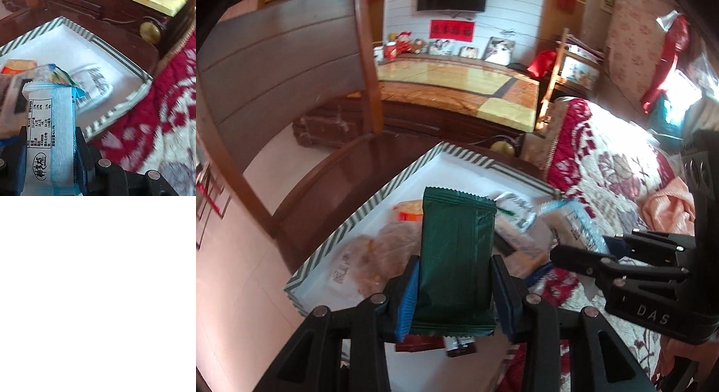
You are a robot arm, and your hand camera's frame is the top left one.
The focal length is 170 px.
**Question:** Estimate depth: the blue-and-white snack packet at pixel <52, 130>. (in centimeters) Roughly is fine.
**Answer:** 10

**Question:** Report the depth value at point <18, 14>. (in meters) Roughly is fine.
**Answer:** 0.40

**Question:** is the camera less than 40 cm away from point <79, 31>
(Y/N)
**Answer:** Y.

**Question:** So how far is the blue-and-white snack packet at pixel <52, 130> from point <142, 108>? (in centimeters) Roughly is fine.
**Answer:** 19

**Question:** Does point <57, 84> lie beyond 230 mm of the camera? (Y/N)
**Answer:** N.

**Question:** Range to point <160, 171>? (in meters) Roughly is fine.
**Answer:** 0.19

